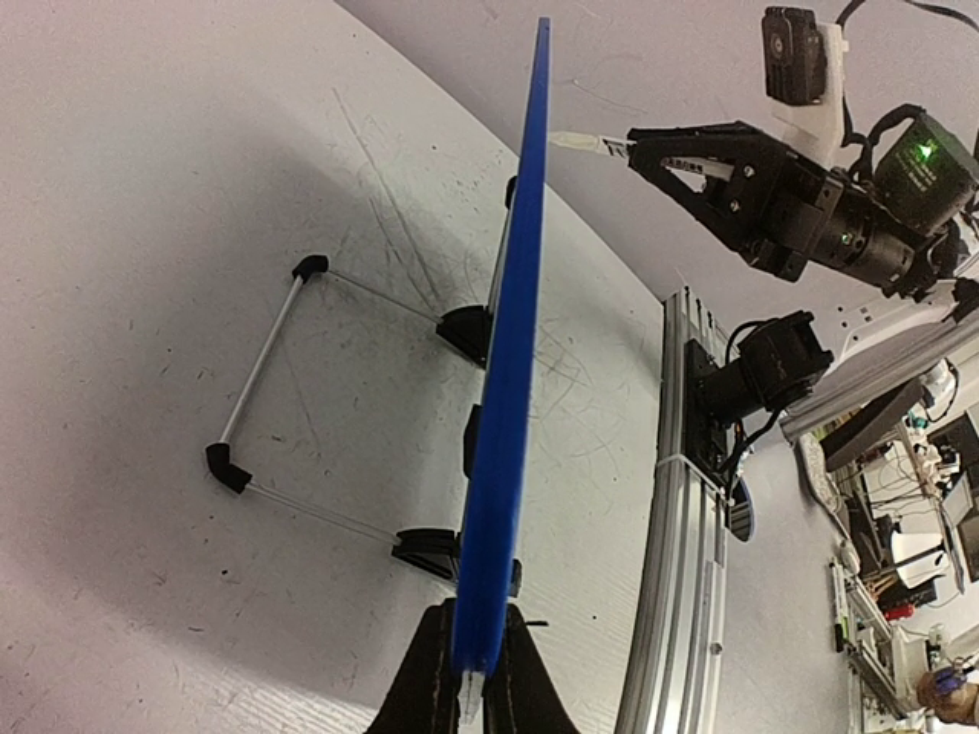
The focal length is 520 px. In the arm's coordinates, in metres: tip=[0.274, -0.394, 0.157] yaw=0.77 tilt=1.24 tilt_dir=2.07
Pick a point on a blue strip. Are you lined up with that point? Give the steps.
Blue strip: at (494, 488)
Going straight down, the gripper lands at: (261, 658)
Offset right in the picture ≈ -0.028 m (measured parallel to the ground, though from here the point appears right of the landing spot)
Offset up in the picture ≈ 0.007 m
Picture right, in the arm's axes = (cos(yaw), sin(yaw)) = (cos(0.77), sin(0.77)) = (0.718, 0.696)
Picture up, in the arm's axes = (-sin(yaw), cos(yaw)) = (-0.696, 0.718)
Move = offset right × picture right + offset up × picture up = -0.028 × (0.718, 0.696) + 0.007 × (-0.696, 0.718) = (-0.025, -0.014) m
Target = tip + move = (0.274, -0.394) + (-0.025, -0.014) = (0.249, -0.408) m
Distance to move = √((-0.025)² + (-0.014)²) = 0.029 m
Lined up (within 0.02 m)? 0.029 ≥ 0.02, so no
